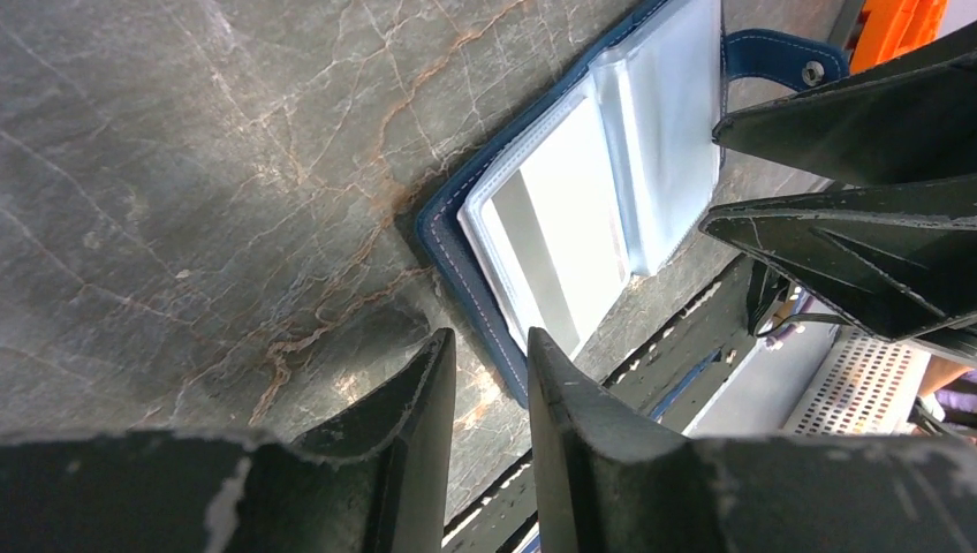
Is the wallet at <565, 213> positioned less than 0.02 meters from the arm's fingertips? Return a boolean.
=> False
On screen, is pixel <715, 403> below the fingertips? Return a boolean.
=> True
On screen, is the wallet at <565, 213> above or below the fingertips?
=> Above
